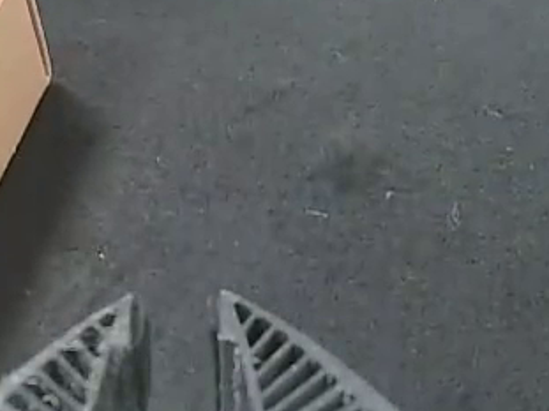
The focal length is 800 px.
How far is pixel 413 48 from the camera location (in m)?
0.30

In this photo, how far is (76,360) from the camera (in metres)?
0.12

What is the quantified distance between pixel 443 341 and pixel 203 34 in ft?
0.50

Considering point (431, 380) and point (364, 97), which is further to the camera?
point (364, 97)

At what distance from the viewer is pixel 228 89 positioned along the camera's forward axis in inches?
11.34

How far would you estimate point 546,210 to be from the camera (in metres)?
0.25

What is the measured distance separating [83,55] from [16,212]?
0.250ft

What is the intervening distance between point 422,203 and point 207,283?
0.07 m

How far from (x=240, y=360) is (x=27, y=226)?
0.15 m

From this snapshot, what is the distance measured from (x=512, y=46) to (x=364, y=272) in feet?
0.38

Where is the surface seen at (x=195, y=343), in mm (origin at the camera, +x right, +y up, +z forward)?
(-22, -39, 223)

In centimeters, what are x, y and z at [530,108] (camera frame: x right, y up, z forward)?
(8.7, 3.3, 28.2)

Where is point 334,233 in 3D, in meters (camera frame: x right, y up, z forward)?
(0.018, -0.009, 0.248)

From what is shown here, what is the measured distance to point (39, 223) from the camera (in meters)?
0.25

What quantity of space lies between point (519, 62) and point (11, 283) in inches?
7.59

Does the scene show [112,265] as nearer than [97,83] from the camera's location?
Yes

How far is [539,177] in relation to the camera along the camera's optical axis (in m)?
0.26

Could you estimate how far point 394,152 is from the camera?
26.9 centimetres

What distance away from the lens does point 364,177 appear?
262mm

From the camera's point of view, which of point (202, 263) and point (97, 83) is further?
point (97, 83)

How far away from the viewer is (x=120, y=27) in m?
0.31
